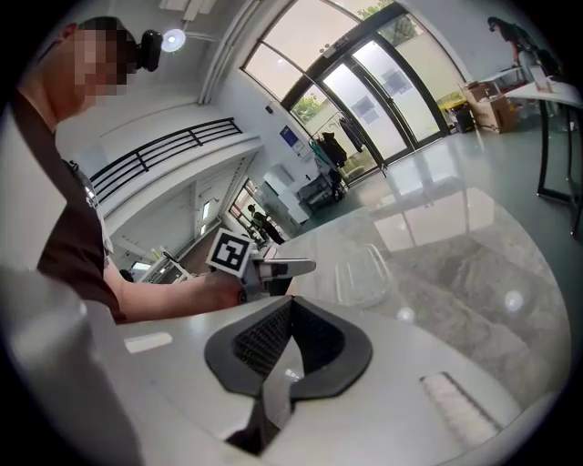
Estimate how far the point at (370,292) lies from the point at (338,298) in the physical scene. 8 cm
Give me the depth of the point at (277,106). 260 cm
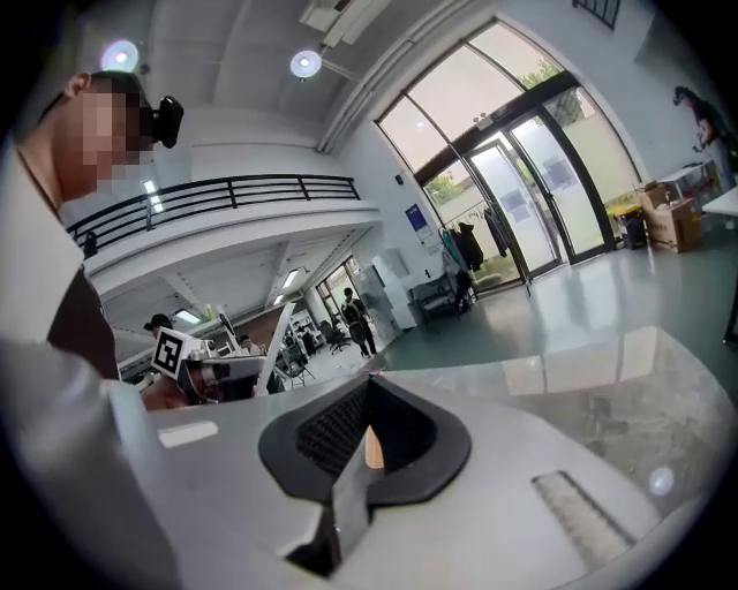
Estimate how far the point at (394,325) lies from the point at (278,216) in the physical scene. 313 cm
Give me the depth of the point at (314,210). 267 cm
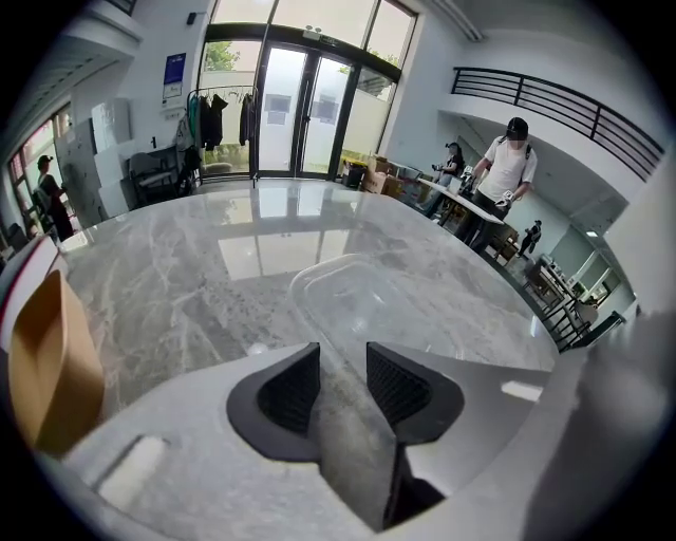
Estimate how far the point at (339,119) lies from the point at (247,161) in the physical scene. 189 cm
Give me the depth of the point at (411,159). 322 cm
